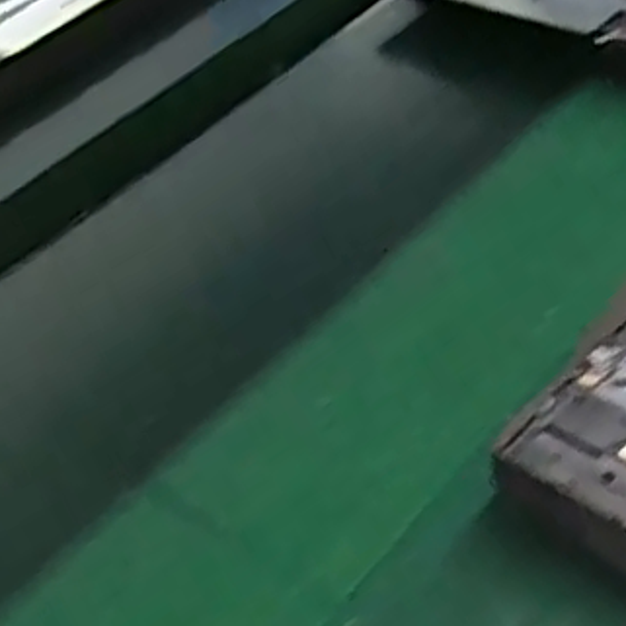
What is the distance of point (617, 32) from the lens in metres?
0.642

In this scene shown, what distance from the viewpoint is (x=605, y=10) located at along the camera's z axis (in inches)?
27.40

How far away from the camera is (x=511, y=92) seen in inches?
28.10

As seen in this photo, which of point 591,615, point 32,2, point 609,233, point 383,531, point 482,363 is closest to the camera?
point 591,615

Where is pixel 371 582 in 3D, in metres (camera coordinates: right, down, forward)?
(0.023, 0.104, 0.435)

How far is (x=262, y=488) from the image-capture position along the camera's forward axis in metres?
0.474

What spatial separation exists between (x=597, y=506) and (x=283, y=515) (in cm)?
13.8

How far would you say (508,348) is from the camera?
0.522 m

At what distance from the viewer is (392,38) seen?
762 millimetres

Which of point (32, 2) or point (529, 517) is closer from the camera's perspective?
point (529, 517)

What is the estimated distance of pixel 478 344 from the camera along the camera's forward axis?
52.1 cm

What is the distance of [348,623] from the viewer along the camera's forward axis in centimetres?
42.4

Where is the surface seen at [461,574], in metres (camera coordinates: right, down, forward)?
(0.057, 0.100, 0.431)

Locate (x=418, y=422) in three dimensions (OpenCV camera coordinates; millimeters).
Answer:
(45, 47, 484)

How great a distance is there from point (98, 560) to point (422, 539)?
5.28 inches

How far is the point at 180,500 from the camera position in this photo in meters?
0.475

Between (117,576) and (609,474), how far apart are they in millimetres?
203

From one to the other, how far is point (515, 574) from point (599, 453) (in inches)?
2.39

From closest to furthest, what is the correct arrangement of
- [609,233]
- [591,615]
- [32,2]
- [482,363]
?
[591,615]
[482,363]
[609,233]
[32,2]

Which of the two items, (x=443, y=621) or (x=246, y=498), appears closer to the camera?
(x=443, y=621)

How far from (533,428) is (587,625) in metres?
0.072

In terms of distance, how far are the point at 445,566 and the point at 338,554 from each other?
0.142 ft

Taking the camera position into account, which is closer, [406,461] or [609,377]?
[609,377]
